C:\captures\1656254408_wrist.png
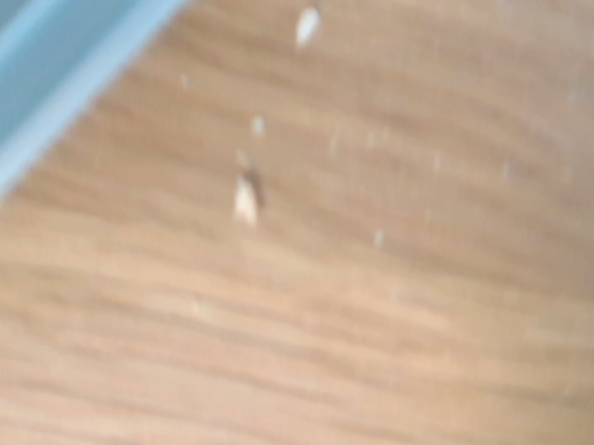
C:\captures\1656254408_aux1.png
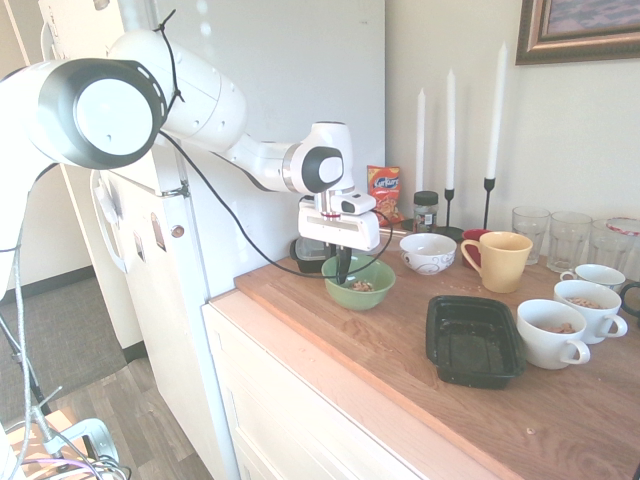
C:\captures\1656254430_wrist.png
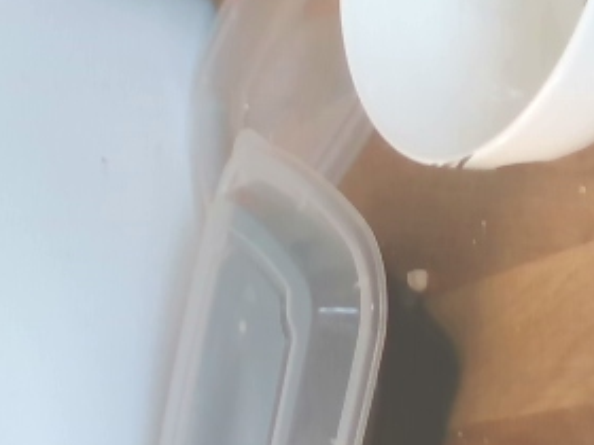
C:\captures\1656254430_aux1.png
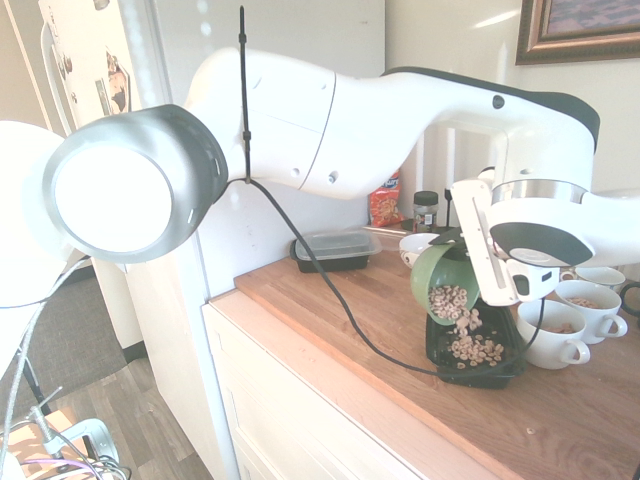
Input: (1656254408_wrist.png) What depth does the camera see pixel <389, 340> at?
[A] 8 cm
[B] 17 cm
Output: [B] 17 cm
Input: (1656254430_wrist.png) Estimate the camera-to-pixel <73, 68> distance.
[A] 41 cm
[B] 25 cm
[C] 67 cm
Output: [C] 67 cm
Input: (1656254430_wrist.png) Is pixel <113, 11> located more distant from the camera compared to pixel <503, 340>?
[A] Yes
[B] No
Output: [A] Yes
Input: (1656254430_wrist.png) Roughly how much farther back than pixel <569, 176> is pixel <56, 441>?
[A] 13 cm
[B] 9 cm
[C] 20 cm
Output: [C] 20 cm
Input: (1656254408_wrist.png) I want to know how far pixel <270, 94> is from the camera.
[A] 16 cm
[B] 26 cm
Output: [A] 16 cm
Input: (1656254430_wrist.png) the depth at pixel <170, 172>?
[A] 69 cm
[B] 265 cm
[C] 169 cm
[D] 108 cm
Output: [A] 69 cm
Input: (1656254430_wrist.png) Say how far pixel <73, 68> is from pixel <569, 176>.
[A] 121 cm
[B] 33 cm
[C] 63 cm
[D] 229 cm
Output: [B] 33 cm
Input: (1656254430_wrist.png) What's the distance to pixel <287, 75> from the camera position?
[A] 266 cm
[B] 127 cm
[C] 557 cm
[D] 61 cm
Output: [D] 61 cm
